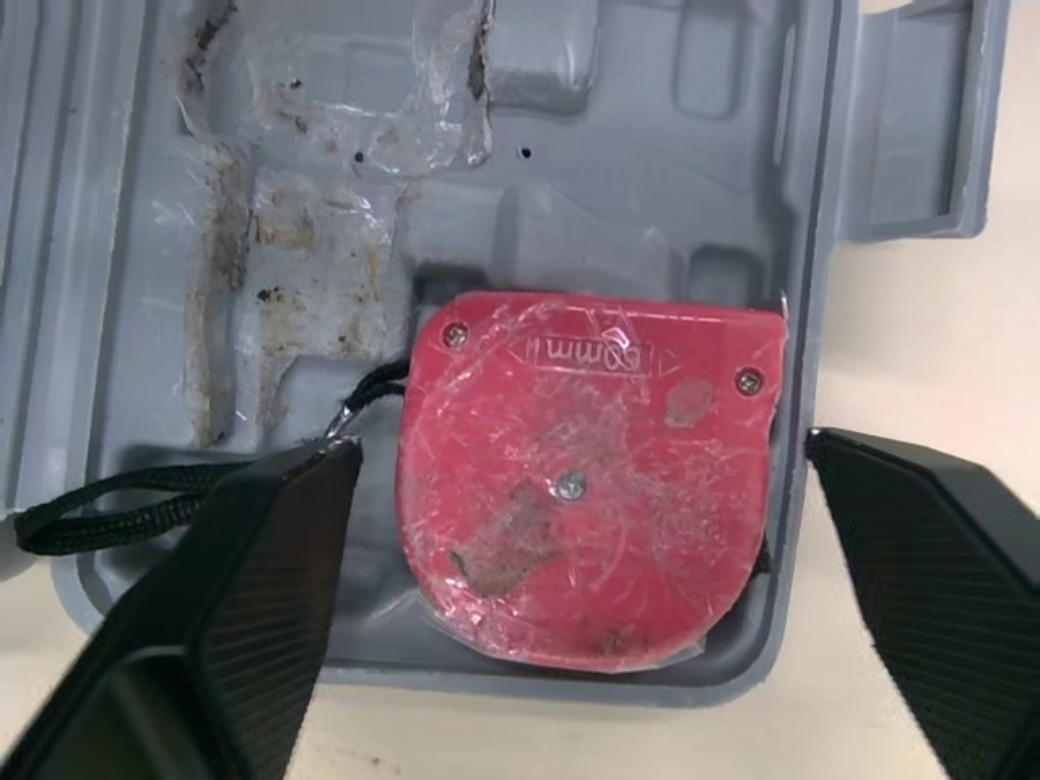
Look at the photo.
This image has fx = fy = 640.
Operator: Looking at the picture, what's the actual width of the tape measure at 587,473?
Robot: I'd estimate 6.1 cm.
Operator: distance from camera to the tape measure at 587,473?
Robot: About 10.3 cm from the camera.
